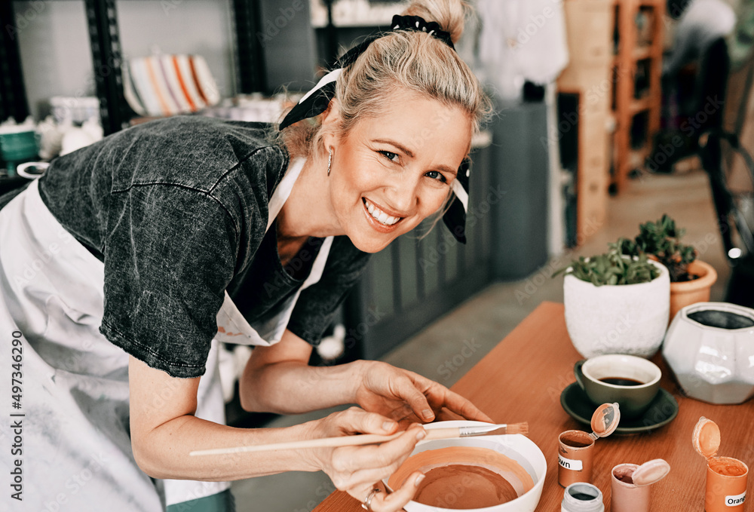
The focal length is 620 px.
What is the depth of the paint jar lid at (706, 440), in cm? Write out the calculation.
Endpoints: (705, 417), (705, 458)
True span ≈ 5.4 cm
Apparent span = 458 - 417 = 41 px
Depth = focal length · true span / apparent span = 620 · 5.4 / 41 = 81.7 cm
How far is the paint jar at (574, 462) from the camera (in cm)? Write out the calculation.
Endpoints: (569, 430), (566, 487)
True span ≈ 7.5 cm
Apparent span = √((569 - 566)² + (487 - 430)²) = 57 px
Depth = focal length · true span / apparent span = 620 · 7.5 / 57 = 81.6 cm
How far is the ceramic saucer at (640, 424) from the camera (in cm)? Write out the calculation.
Endpoints: (560, 403), (678, 411)
True span ≈ 18.2 cm
Apparent span = √((678 - 560)² + (411 - 403)²) = 118 px
Depth = focal length · true span / apparent span = 620 · 18.2 / 118 = 95.6 cm
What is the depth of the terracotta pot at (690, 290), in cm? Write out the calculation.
Endpoints: (716, 271), (669, 319)
True span ≈ 12.7 cm
Apparent span = √((716 - 669)² + (319 - 271)²) = 67 px
Depth = focal length · true span / apparent span = 620 · 12.7 / 67 = 117.5 cm
